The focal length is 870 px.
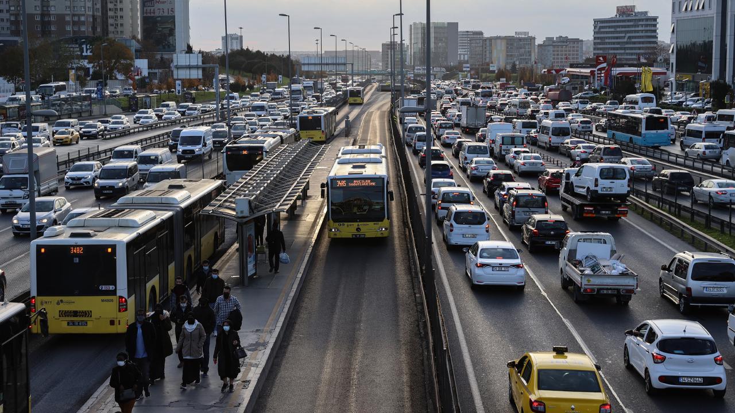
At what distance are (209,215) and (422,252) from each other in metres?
7.54

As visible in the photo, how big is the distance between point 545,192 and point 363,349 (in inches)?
1149

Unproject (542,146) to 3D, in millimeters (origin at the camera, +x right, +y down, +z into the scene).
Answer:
(14378, -4918, 71438)

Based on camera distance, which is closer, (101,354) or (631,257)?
(101,354)

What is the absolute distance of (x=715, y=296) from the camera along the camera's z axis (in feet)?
74.5

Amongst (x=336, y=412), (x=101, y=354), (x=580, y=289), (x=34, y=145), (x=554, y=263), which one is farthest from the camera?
(x=34, y=145)

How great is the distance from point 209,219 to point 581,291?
41.2 ft

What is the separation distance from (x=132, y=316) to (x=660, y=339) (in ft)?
37.1

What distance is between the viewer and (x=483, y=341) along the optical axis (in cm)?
2064

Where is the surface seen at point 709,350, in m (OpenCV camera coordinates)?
(6.52, 2.74, 16.61)

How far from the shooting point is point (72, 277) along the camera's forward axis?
62.8ft

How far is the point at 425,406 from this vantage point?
16.2 meters

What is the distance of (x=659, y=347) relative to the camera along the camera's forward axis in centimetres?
1678

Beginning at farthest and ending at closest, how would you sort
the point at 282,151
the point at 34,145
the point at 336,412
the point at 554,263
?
the point at 34,145
the point at 282,151
the point at 554,263
the point at 336,412

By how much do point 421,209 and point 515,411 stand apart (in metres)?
25.4

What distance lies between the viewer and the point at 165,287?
900 inches

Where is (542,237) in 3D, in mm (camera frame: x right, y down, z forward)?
(6290, 1122, 31250)

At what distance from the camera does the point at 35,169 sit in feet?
142

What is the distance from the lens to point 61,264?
19.2 meters

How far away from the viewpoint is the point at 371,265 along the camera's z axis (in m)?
29.7

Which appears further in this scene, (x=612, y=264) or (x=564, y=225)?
(x=564, y=225)

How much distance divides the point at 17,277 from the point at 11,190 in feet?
52.4

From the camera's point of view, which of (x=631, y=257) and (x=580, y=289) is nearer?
(x=580, y=289)
